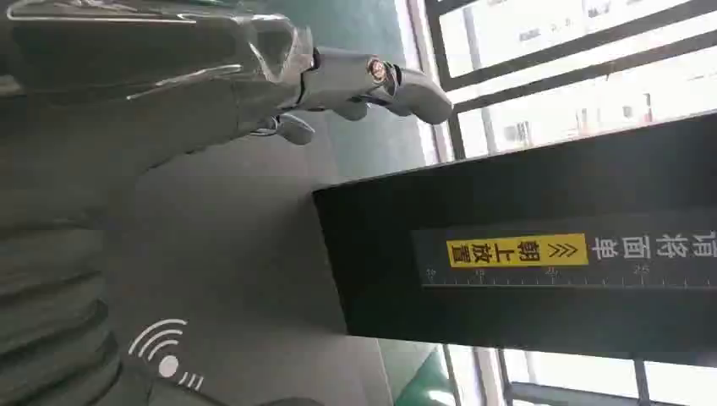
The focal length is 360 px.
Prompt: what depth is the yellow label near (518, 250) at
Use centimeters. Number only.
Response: 20.0

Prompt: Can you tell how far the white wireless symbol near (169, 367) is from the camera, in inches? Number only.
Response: 6.5

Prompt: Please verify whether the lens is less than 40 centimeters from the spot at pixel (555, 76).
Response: no

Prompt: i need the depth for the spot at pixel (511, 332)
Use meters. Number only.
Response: 0.211

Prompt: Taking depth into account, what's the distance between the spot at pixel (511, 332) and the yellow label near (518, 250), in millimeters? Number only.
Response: 51

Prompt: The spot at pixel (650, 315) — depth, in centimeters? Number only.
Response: 17.5

